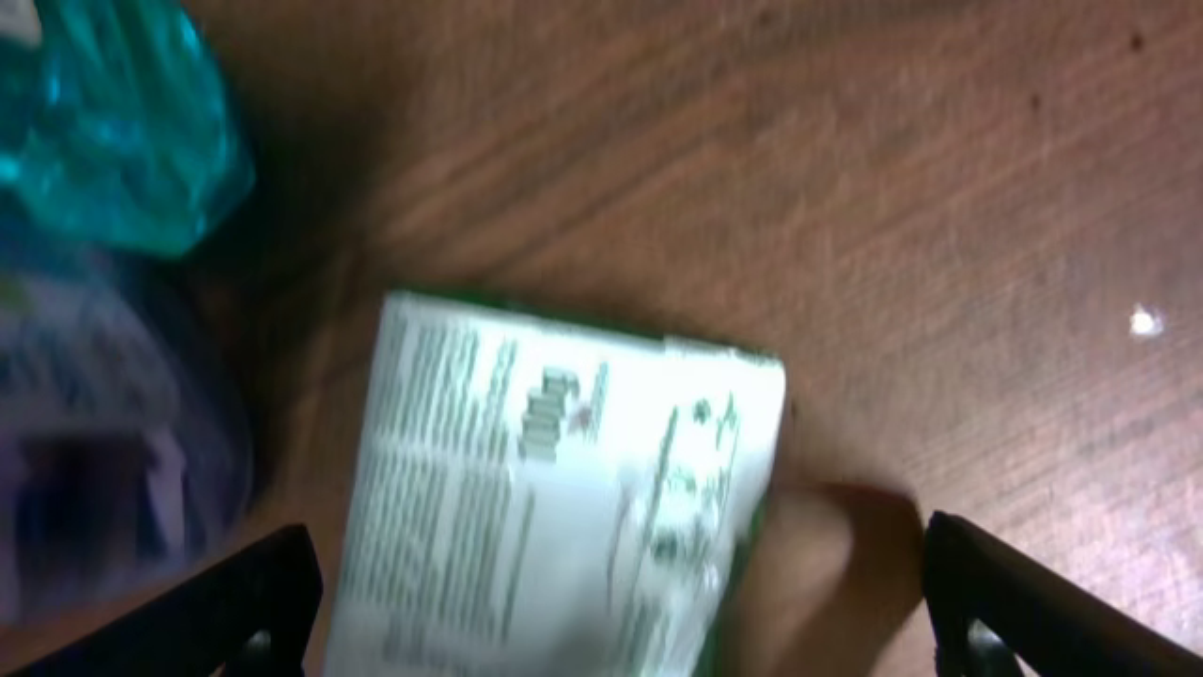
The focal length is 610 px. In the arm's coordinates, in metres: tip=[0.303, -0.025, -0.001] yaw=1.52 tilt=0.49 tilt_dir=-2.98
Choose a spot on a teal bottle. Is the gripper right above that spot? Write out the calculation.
Teal bottle: at (126, 172)
Where the gripper would land: (594, 560)
Error right in the picture ≈ -0.069 m
Error up in the picture ≈ 0.060 m
Picture right, in the arm's axes = (cos(yaw), sin(yaw)) = (cos(1.52), sin(1.52)) = (0.051, 0.999)
Picture up, in the arm's axes = (-sin(yaw), cos(yaw)) = (-0.999, 0.051)
Move = error right * picture right + error up * picture up = -0.069 * (0.051, 0.999) + 0.060 * (-0.999, 0.051) = (-0.063, -0.066) m
Target = tip + move = (0.303, -0.025) + (-0.063, -0.066) = (0.240, -0.091) m
Distance to move = sqrt((-0.063)^2 + (-0.066)^2) = 0.091 m
Lined up (within 0.02 m)? 0.091 >= 0.02, so no
